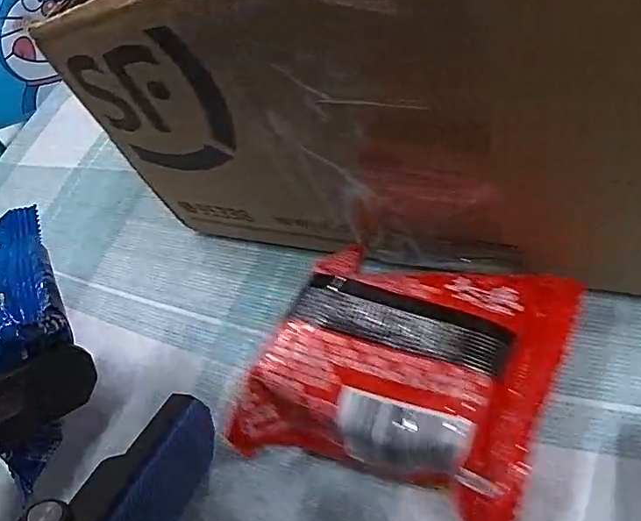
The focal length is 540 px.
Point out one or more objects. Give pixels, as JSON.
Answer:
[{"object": "red snack packet", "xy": [407, 384]}]

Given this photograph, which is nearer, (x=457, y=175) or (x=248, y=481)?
(x=457, y=175)

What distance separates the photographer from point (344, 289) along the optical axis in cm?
14.0

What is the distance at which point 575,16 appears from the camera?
0.078 metres

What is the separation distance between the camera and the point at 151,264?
8.65 inches

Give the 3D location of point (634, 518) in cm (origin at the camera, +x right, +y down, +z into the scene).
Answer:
(7.5, 6.6, 10.6)

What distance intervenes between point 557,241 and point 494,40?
2.49 inches

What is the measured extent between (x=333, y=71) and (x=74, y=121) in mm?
281

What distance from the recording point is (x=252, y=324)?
18.3 cm

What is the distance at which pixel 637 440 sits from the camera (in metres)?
0.117

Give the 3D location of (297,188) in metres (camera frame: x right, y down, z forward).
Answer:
(-0.007, -0.021, 0.161)

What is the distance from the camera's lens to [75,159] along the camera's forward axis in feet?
0.981

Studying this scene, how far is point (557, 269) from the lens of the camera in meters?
0.142

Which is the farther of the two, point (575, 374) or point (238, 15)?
point (575, 374)

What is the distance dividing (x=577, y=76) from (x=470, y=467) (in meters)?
0.084

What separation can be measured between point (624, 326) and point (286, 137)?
109 millimetres

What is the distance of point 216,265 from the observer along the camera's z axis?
206 mm

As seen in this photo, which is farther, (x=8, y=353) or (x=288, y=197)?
(x=288, y=197)
